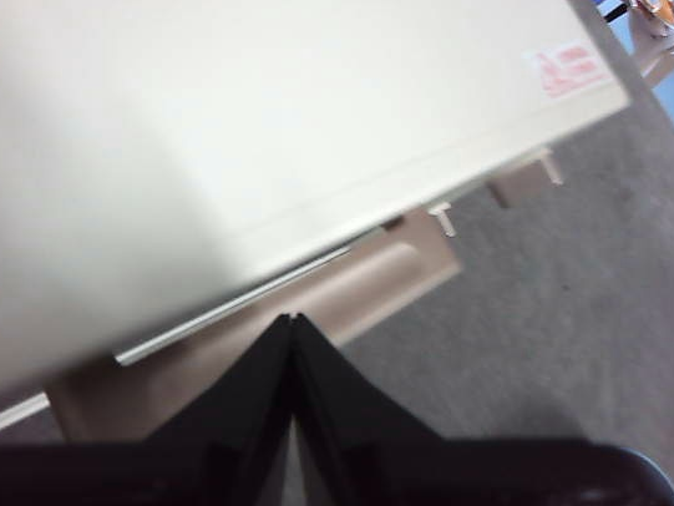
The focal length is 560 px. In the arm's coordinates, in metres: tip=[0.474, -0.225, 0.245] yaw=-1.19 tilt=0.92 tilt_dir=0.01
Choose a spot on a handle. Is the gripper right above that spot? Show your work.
Handle: at (229, 343)
Where the gripper would land: (261, 373)
Offset right in the picture ~ -0.004 m
Offset up in the picture ~ 0.010 m
Picture right, in the arm's axes = (cos(yaw), sin(yaw)) = (cos(-1.19), sin(-1.19)) = (0.372, -0.928)
Picture up, in the arm's axes = (-sin(yaw), cos(yaw)) = (0.928, 0.372)
Move = offset right * picture right + offset up * picture up = -0.004 * (0.372, -0.928) + 0.010 * (0.928, 0.372) = (0.008, 0.007) m
Target = tip + move = (0.474, -0.225) + (0.008, 0.007) = (0.482, -0.218) m
Distance to move = sqrt(0.008**2 + 0.007**2) = 0.011 m
Lined up (within 0.02 m)? 0.011 < 0.02, so yes
